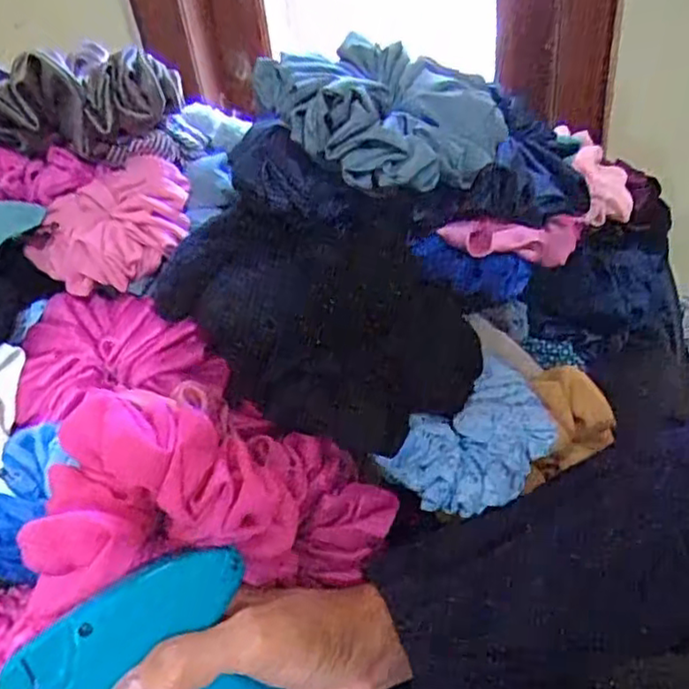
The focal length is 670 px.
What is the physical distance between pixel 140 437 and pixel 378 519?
12.6cm

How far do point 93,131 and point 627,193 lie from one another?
423 mm

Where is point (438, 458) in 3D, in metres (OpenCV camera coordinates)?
(0.049, 0.059, 0.347)

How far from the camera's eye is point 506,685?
1.076ft

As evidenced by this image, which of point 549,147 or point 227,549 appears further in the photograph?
point 549,147

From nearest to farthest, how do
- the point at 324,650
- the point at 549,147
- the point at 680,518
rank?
the point at 324,650, the point at 680,518, the point at 549,147

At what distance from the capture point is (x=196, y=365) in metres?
0.38

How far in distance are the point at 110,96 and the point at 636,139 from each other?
48.0cm

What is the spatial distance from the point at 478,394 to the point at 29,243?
274 millimetres

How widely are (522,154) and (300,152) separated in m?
0.14

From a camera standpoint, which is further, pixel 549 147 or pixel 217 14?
pixel 217 14

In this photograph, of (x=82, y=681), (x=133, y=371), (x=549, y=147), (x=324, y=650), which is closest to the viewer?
(x=82, y=681)

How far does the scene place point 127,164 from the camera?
0.42 metres

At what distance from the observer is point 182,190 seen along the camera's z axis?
1.362 feet

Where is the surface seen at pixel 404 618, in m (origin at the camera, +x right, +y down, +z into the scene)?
(0.030, 0.140, 0.344)

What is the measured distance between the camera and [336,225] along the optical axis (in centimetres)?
37.5

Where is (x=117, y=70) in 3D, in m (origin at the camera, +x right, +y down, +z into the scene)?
(-0.127, -0.154, 0.377)

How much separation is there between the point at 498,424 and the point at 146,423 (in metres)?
0.18

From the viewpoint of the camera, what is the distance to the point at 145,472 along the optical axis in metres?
0.29

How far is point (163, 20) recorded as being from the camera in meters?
0.71

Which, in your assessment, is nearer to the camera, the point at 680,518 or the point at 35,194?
the point at 680,518

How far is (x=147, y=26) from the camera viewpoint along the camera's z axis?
2.361 feet

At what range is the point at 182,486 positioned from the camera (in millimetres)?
283
